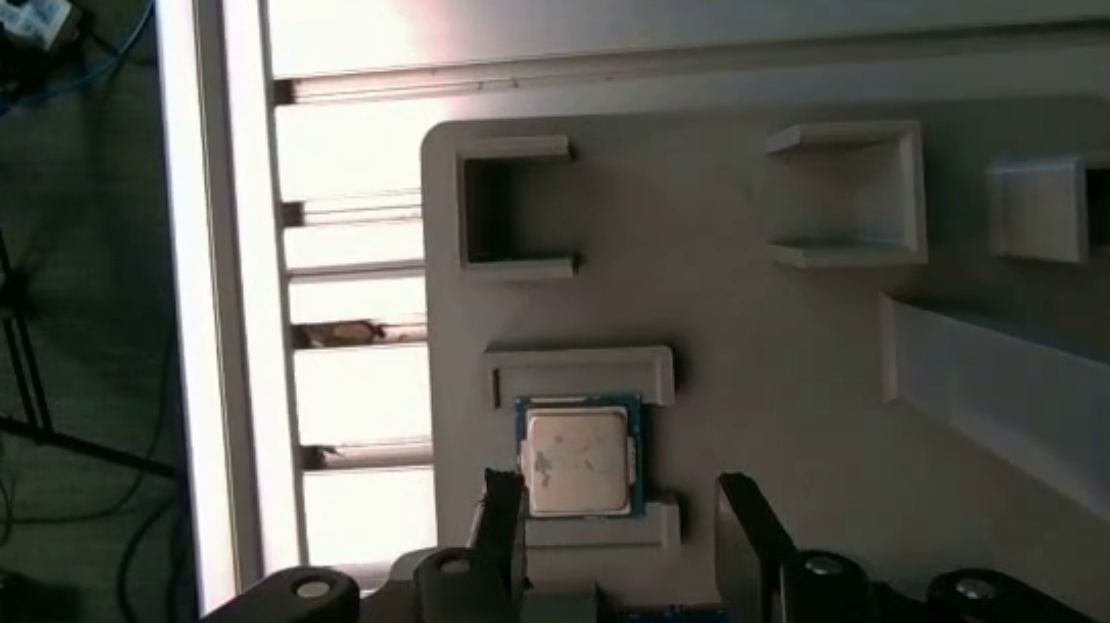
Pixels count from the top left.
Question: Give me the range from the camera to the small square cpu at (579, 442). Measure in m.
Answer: around 0.239 m

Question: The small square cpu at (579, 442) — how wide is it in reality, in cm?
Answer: around 3.6 cm

